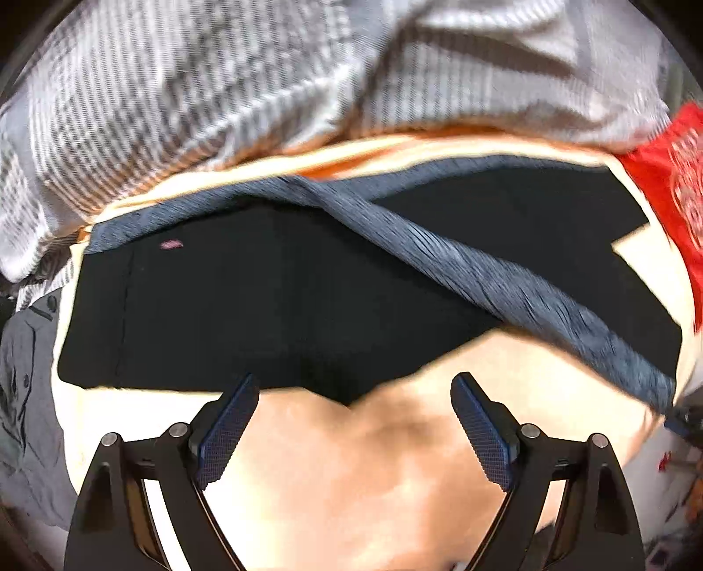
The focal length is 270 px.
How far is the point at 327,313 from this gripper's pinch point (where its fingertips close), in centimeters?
7.2

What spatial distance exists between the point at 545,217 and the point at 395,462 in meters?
0.28

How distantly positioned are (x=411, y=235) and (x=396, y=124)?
0.14 m

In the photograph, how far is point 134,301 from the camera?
188mm

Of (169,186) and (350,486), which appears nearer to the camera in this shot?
(350,486)

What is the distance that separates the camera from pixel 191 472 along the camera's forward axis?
0.05 metres

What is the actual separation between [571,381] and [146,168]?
47.6 centimetres

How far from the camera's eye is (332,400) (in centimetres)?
17.4

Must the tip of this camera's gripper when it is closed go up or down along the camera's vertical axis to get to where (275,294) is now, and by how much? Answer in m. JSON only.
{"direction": "up", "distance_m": 0.039}

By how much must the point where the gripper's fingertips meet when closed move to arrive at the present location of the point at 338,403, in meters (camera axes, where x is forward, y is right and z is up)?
(0.043, -0.008, -0.035)

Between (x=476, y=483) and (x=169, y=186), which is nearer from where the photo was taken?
(x=476, y=483)

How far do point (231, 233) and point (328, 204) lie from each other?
0.293 feet

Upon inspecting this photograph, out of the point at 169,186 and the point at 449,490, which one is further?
the point at 169,186

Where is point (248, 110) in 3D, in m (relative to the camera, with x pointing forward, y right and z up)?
(0.192, -0.094, 0.173)

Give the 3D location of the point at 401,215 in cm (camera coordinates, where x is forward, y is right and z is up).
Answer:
(23.1, 4.5, 7.5)

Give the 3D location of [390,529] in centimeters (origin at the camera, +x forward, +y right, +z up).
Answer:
(14.3, 2.8, -16.6)

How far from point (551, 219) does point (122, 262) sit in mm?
455

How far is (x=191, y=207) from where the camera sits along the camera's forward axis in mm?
215

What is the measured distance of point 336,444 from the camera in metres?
0.17

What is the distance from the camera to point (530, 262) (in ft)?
0.70

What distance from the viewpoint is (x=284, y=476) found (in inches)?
6.10

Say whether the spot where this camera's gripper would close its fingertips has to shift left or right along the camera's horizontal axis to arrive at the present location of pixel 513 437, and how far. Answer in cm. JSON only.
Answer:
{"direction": "right", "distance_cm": 5.0}

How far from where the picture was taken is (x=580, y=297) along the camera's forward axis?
200mm

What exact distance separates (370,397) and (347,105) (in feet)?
0.84

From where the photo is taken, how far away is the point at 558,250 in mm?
219
